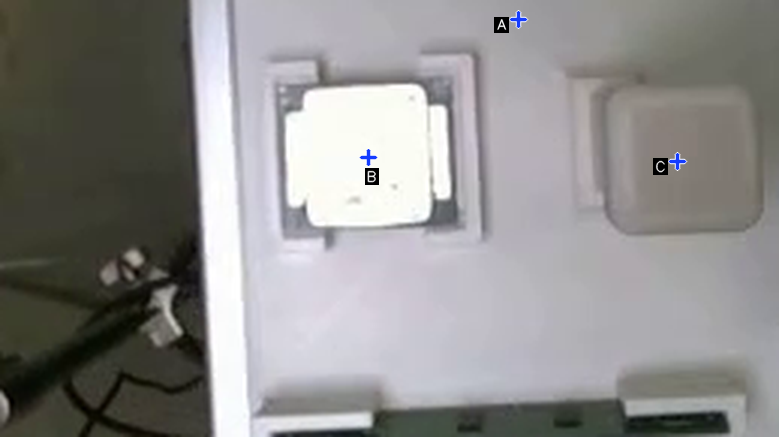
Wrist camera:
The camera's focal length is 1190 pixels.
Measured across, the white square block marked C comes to 3.0 centimetres.
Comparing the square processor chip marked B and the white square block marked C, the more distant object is the square processor chip.
